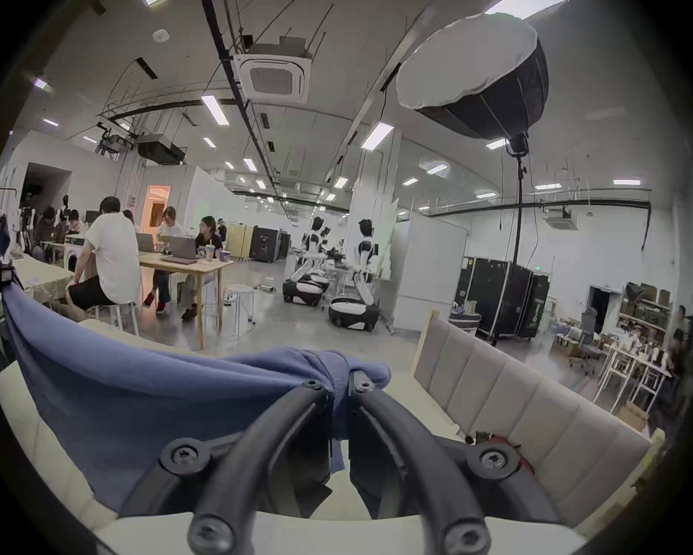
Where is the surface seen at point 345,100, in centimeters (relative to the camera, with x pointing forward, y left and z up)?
(429.2, 0.1, 464.8)

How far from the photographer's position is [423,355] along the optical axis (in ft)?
3.303

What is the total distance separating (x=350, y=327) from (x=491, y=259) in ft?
9.758

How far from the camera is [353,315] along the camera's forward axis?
110.24 inches

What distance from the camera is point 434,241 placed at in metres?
2.929

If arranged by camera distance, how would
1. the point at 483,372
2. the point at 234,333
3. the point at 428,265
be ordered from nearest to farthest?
the point at 483,372
the point at 234,333
the point at 428,265

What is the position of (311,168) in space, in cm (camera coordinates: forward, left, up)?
(829.0, 150.5, 473.0)

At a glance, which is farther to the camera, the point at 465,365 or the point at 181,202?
the point at 181,202

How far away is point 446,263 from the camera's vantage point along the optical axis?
9.792 feet

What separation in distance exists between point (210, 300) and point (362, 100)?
562.8 centimetres

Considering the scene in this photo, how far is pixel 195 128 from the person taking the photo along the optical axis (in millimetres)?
5422

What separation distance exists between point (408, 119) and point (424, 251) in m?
4.365

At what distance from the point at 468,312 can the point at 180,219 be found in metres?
7.919

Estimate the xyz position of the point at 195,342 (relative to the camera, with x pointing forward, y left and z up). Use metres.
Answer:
(1.639, 1.461, -0.627)

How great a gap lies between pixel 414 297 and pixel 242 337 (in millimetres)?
2379

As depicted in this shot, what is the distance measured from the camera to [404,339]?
2.847 m

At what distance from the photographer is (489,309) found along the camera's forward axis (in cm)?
333.6

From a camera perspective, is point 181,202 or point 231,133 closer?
point 181,202

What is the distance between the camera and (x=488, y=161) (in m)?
5.284

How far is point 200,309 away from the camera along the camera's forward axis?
1493 millimetres

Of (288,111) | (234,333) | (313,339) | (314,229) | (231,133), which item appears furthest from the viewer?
(231,133)

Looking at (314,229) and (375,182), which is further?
(375,182)

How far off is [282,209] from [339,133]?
12.382 feet
